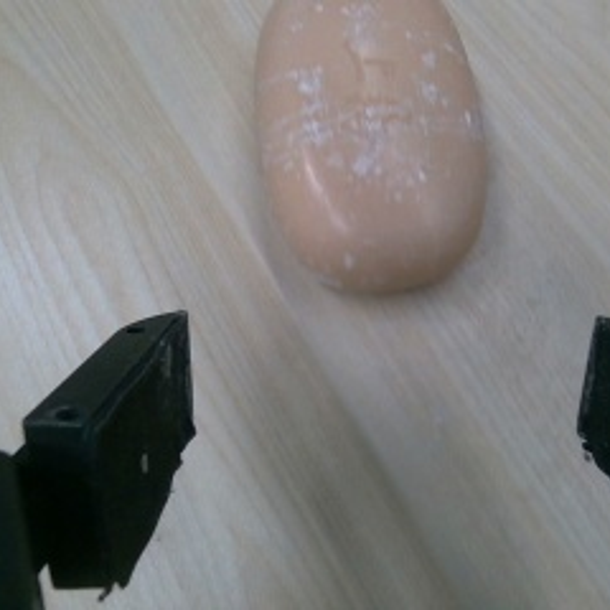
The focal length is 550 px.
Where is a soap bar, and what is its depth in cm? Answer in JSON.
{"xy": [372, 141], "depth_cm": 13.4}
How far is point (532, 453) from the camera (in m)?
0.142
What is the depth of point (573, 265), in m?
0.152
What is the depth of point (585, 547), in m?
0.137
